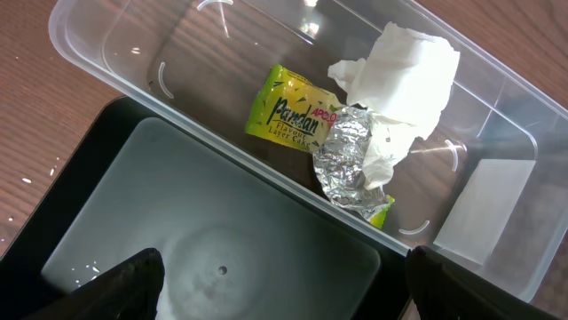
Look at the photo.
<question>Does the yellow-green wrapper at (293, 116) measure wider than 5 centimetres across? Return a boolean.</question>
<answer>true</answer>
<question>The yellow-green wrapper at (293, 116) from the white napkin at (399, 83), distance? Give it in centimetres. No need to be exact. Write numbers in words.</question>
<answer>eight centimetres</answer>
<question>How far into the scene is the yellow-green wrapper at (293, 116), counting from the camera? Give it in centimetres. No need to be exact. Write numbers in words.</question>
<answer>twenty-three centimetres</answer>
